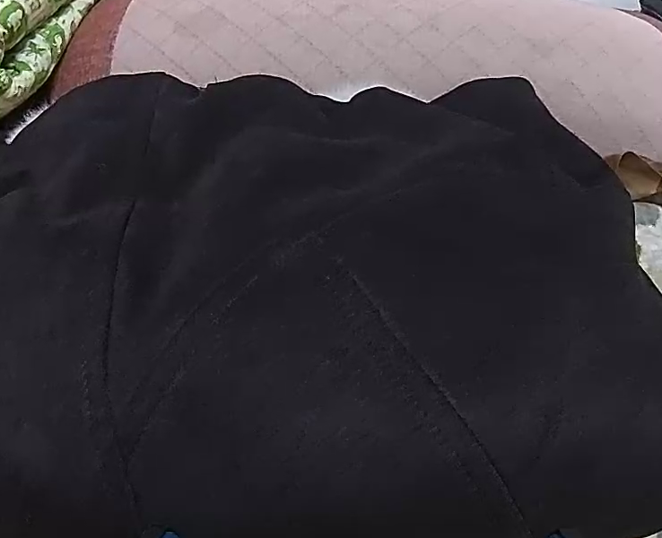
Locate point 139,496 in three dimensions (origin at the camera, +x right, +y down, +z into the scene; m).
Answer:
(-0.051, 0.056, 0.128)

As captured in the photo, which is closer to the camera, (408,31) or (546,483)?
(546,483)

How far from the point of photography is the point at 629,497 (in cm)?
13.2

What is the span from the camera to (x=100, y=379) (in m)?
0.132

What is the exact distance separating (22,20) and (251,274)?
482 mm

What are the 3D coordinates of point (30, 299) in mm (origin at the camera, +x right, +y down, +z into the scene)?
(-89, 5, 147)

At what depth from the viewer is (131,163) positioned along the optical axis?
21.2 centimetres

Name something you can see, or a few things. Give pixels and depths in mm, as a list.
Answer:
- black garment (212, 323): 141 mm

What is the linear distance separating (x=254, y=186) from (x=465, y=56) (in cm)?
40.8

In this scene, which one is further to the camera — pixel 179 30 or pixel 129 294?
pixel 179 30

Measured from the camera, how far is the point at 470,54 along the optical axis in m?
0.516

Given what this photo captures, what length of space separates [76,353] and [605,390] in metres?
0.145

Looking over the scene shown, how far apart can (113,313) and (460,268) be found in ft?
0.328

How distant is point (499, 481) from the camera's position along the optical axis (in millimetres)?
129

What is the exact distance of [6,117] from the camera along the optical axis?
50.3cm

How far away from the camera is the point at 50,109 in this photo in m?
0.271

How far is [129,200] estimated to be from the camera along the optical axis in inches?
7.47
